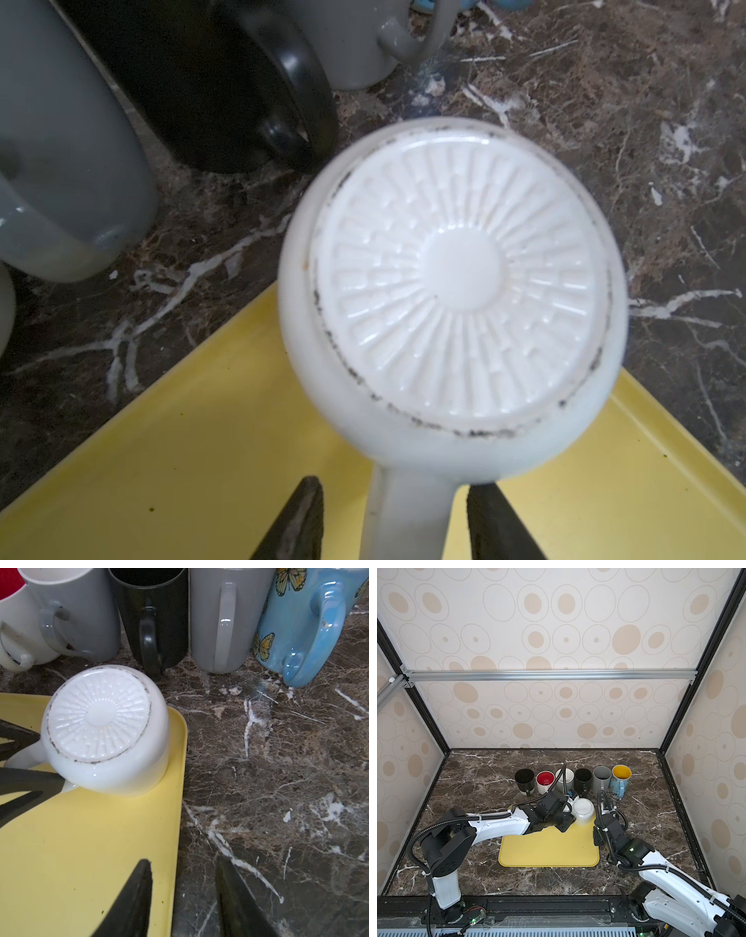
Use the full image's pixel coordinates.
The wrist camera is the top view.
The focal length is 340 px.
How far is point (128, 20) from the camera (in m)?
0.108
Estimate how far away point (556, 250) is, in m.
0.086
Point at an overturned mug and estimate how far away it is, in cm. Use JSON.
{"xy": [456, 273], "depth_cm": 8.3}
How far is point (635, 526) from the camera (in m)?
0.153
